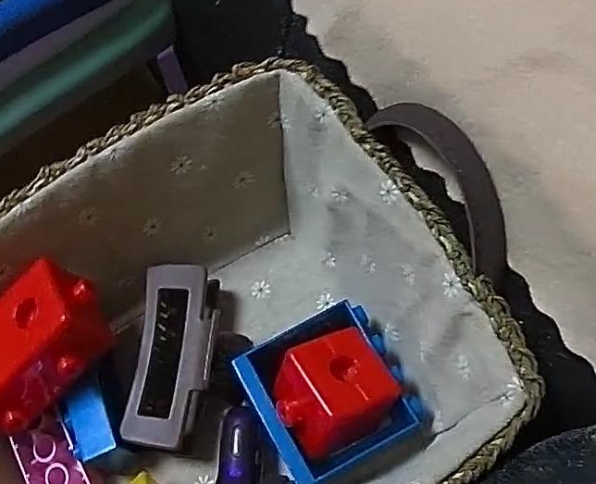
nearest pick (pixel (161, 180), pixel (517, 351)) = pixel (517, 351)
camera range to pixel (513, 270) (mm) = 228
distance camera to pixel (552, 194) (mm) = 209
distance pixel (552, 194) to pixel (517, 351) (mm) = 53
